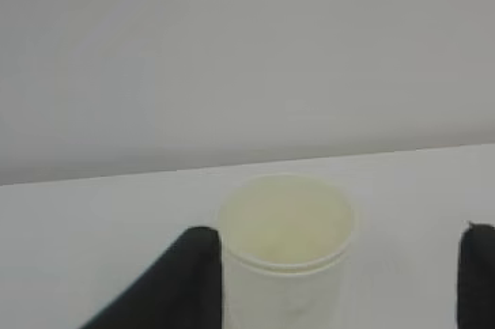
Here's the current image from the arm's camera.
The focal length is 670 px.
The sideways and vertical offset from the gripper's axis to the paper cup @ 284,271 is 2.4 cm to the left and 11.1 cm down.
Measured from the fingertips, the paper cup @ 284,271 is 19.4 cm away.
